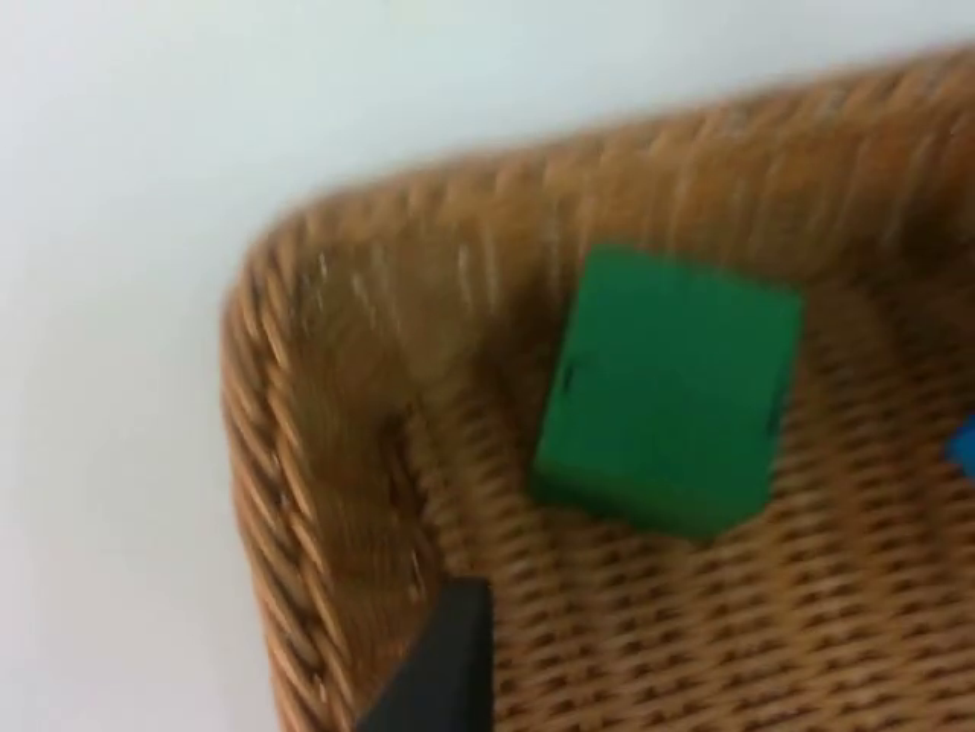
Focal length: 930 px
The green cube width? 4.9cm.
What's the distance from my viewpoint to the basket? 23.2cm.
